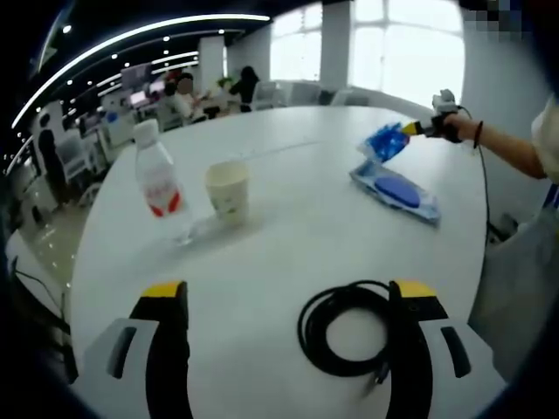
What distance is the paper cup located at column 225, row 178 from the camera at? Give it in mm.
255
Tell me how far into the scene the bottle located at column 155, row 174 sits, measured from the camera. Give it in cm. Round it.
17
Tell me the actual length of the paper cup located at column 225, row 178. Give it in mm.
94
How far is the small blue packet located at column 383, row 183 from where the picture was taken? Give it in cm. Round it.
35
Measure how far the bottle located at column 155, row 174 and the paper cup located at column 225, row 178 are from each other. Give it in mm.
106
